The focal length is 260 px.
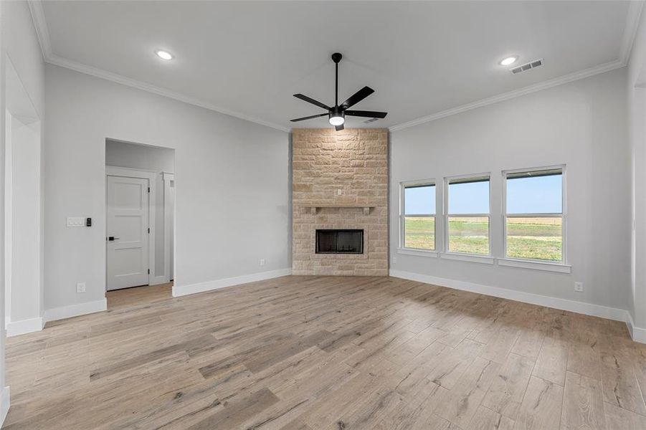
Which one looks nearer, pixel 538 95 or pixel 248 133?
pixel 538 95

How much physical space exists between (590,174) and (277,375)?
445 cm

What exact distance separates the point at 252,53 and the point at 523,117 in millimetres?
3943

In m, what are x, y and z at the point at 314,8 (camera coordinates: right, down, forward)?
(-0.08, -1.90, 2.43)

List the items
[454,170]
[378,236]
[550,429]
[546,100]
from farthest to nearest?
[378,236], [454,170], [546,100], [550,429]

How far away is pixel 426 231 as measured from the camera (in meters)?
5.22

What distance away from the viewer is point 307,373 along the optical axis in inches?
83.6

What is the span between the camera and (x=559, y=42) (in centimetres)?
288

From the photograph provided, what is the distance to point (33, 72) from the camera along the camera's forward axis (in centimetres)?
261

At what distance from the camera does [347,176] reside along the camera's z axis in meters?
5.65

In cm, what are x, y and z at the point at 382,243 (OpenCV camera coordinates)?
(126, 60, 561)

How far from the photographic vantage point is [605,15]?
2.49 m

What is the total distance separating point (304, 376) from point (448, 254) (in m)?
3.66

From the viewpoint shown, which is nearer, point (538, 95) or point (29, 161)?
point (29, 161)

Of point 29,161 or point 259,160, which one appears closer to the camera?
point 29,161

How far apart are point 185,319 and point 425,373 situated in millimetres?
2751

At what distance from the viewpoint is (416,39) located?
2.86 meters

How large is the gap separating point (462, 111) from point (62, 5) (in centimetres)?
528

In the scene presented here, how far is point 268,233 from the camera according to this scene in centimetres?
543

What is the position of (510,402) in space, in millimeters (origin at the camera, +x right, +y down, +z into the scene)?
(1287, 1284, 1812)

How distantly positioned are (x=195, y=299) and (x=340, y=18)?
13.3ft

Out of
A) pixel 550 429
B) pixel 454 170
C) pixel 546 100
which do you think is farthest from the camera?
pixel 454 170

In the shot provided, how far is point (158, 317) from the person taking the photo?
330cm
